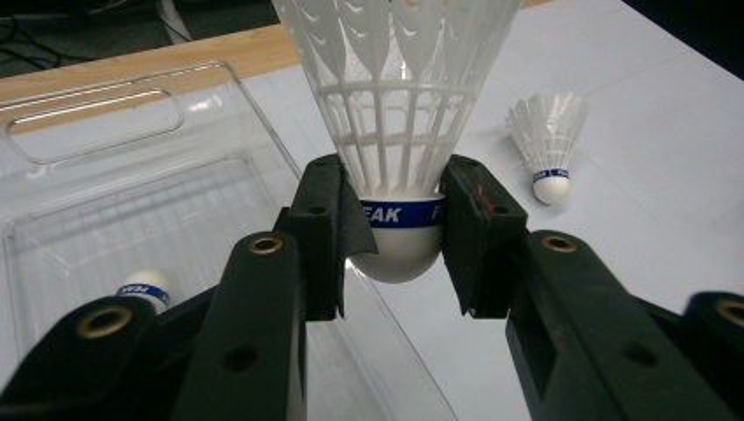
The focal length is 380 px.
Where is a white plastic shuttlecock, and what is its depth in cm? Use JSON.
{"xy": [546, 118], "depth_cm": 28.7}
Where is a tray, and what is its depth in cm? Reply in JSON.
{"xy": [148, 169], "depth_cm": 27.0}
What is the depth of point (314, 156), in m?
0.297
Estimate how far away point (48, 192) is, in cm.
25.0
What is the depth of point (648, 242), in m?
0.289
